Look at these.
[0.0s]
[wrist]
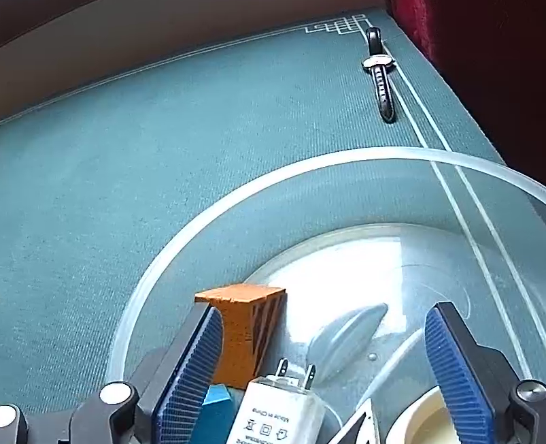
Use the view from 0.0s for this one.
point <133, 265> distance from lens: 27.0 cm
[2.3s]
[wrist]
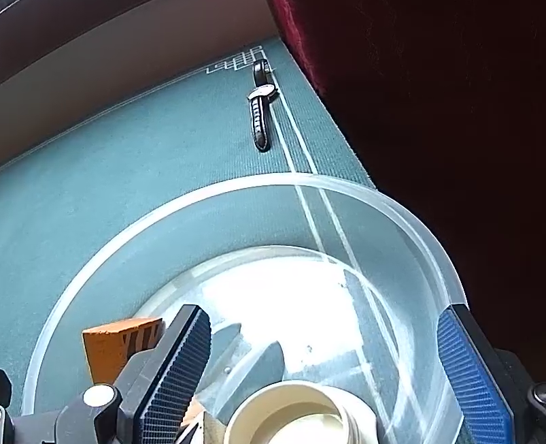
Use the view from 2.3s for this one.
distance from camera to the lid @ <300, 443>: 15.0 cm
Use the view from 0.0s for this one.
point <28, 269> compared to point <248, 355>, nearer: point <248, 355>
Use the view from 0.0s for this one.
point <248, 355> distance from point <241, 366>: 0.7 cm
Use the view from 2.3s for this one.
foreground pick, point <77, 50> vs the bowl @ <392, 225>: the bowl @ <392, 225>
